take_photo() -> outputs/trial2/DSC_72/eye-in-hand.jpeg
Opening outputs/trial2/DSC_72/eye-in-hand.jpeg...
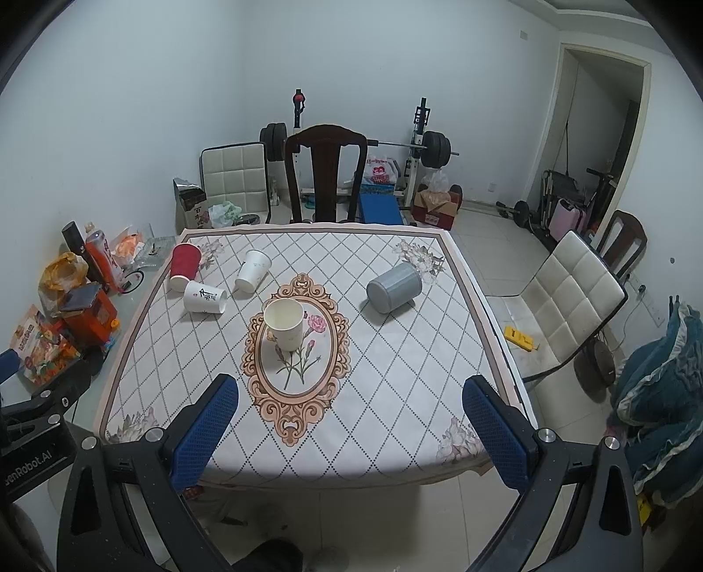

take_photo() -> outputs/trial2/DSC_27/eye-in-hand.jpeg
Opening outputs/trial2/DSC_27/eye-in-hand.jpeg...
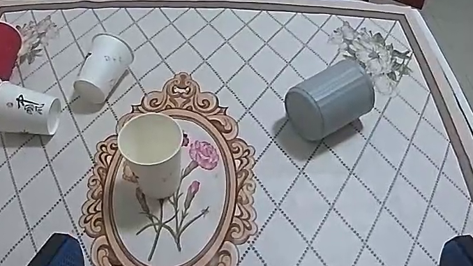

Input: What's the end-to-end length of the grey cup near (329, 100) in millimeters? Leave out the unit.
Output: 126
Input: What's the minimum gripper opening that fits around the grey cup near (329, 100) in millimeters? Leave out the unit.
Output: 79
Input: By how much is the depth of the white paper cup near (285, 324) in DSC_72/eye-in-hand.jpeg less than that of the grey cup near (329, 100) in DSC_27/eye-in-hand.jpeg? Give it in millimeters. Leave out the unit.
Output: 79
